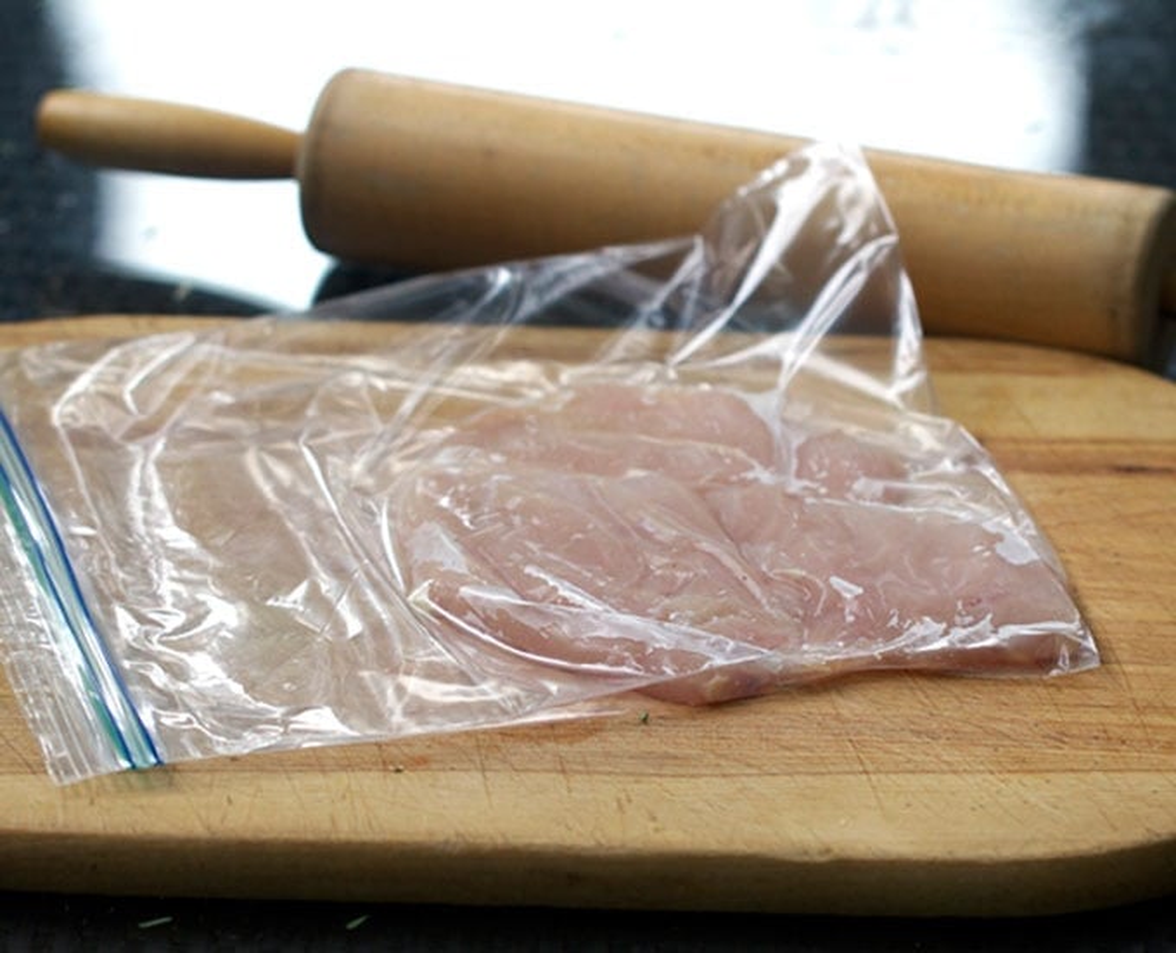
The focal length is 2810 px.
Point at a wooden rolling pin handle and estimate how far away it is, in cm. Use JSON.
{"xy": [165, 139], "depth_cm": 98.0}
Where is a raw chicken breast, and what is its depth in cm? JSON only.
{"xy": [709, 550], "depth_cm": 80.9}
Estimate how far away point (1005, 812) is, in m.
0.745
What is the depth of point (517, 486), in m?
0.828
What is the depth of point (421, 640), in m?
0.788
